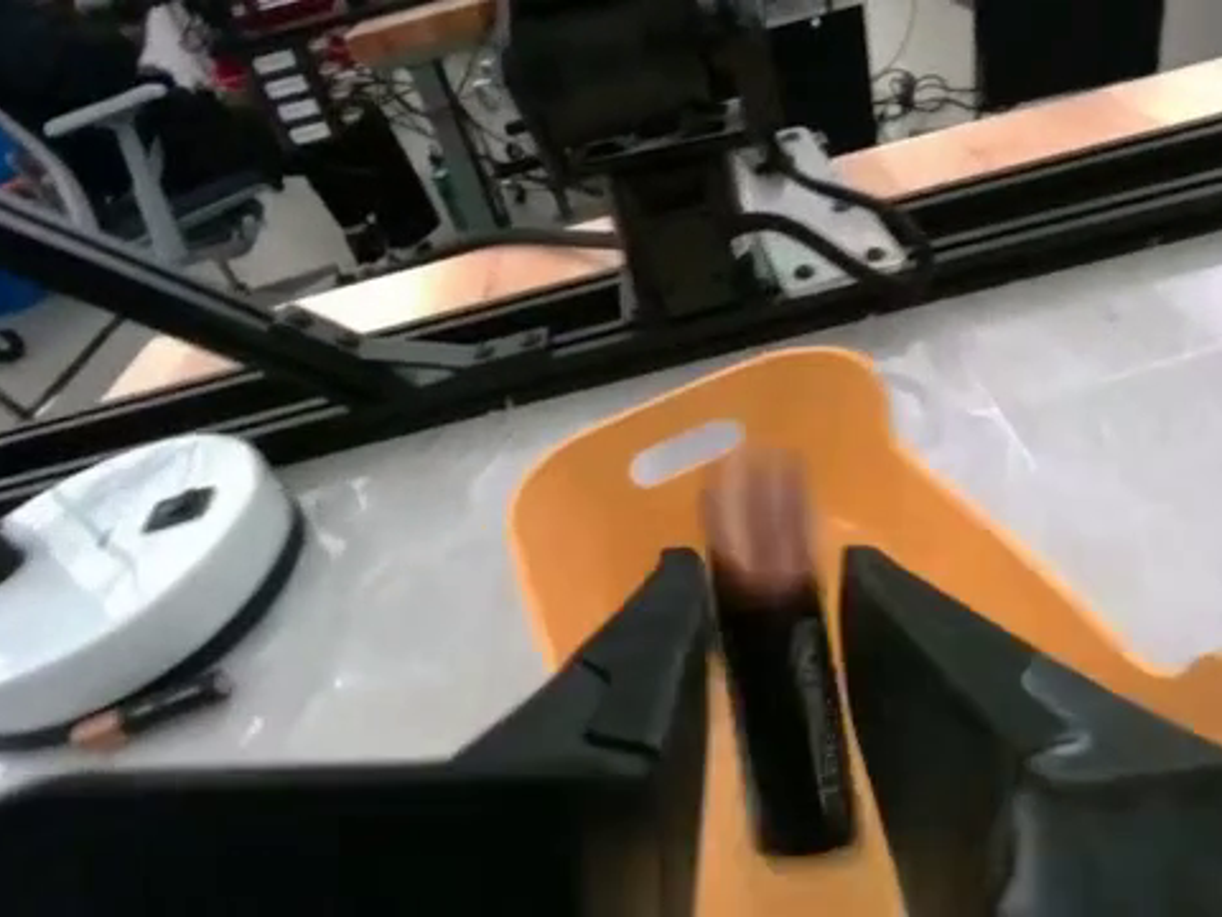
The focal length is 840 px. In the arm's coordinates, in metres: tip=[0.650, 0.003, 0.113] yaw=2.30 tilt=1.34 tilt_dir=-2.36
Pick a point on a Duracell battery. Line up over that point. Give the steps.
Duracell battery: at (752, 508)
Going straight down, the gripper lands at: (785, 599)
Gap right in the image ≈ -0.003 m
Gap up in the image ≈ 0.008 m
Image right, in the arm's axes = (cos(yaw), sin(yaw)) = (cos(2.30), sin(2.30)) = (-0.666, 0.746)
Image up, in the arm's axes = (-sin(yaw), cos(yaw)) = (-0.746, -0.666)
Move = gap right × image right + gap up × image up = -0.003 × (-0.666, 0.746) + 0.008 × (-0.746, -0.666) = (-0.004, -0.008) m
New position = tip + move = (0.650, 0.003) + (-0.004, -0.008) = (0.646, -0.005) m
Length of the move = √((-0.004)² + (-0.008)²) = 0.009 m
Lined up before the move (within 0.02 m)? 0.009 < 0.02, so yes
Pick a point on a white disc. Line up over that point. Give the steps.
White disc: at (29, 653)
Going straight down, the gripper lands at: (785, 599)
Gap right in the image ≈ -0.235 m
Gap up in the image ≈ 0.092 m (as if seen from straight overhead; perspective puts the point's pixel below the landing spot)
Image right, in the arm's axes = (cos(yaw), sin(yaw)) = (cos(2.30), sin(2.30)) = (-0.666, 0.746)
Image up, in the arm's axes = (-sin(yaw), cos(yaw)) = (-0.746, -0.666)
Move = gap right × image right + gap up × image up = -0.235 × (-0.666, 0.746) + 0.092 × (-0.746, -0.666) = (0.088, -0.237) m
New position = tip + move = (0.650, 0.003) + (0.088, -0.237) = (0.738, -0.234) m
Length of the move = √(0.088² + (-0.237)²) = 0.253 m
Lined up before the move (within 0.02 m)? 0.253 ≥ 0.02, so no
